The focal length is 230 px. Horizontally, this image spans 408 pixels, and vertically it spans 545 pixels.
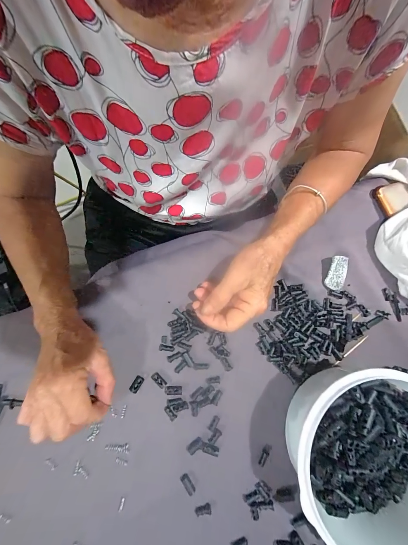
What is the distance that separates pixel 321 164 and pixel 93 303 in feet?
1.114

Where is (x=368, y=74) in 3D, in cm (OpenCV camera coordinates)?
(15.0, -18.0, 20.6)

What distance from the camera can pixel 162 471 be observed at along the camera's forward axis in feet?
0.849

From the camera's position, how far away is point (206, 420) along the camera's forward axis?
10.59 inches

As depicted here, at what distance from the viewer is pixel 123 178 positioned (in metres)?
0.285

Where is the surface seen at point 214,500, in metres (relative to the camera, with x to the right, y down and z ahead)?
(0.012, 0.255, 0.254)

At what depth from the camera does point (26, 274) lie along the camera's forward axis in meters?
0.267

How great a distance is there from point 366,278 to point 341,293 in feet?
0.138

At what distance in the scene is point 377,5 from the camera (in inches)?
6.37

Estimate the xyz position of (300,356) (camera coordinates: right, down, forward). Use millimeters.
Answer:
(121, 105, 283)

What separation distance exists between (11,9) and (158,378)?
32.4 cm

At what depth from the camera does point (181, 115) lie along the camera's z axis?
0.656 feet

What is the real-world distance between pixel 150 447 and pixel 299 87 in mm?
408

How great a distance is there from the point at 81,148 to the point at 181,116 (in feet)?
0.397

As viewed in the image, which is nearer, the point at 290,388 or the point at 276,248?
the point at 276,248

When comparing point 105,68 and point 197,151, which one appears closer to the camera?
point 105,68

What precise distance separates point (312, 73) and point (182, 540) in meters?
0.481

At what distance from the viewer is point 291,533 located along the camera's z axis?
25.0 centimetres

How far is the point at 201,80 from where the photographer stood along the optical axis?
0.574ft

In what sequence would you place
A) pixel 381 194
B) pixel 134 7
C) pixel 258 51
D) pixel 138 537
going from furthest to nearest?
pixel 381 194
pixel 138 537
pixel 258 51
pixel 134 7

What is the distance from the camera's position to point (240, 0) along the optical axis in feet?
0.476

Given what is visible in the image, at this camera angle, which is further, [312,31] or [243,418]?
[243,418]

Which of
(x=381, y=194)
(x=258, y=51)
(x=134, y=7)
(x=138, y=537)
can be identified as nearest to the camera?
(x=134, y=7)
